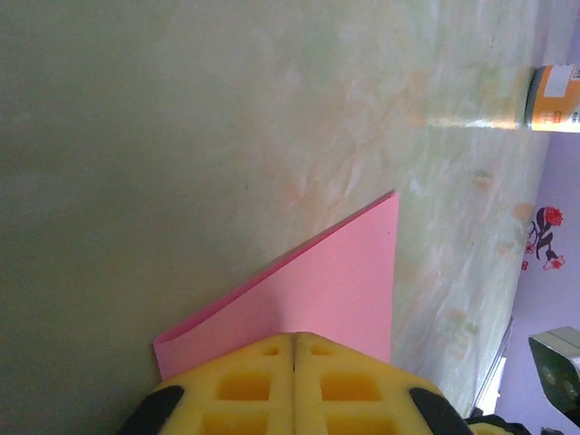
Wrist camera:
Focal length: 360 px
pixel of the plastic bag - Not in view
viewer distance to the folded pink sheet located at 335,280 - 11.0 centimeters
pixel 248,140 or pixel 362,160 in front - Pixel 248,140
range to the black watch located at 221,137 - Not in frame
